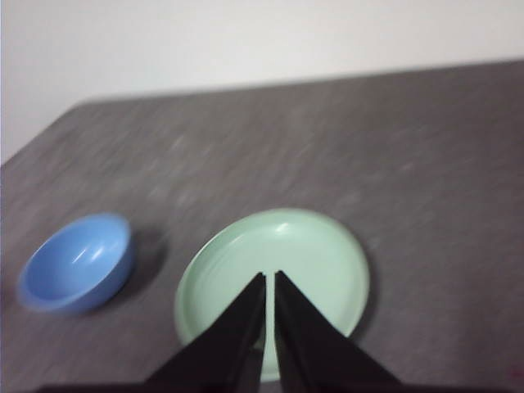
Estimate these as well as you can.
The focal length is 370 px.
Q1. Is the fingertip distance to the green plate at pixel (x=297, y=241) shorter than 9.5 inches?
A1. No.

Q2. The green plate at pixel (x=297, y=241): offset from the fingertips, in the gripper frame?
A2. Right: 1.4 inches; down: 5.5 inches; forward: 11.4 inches.

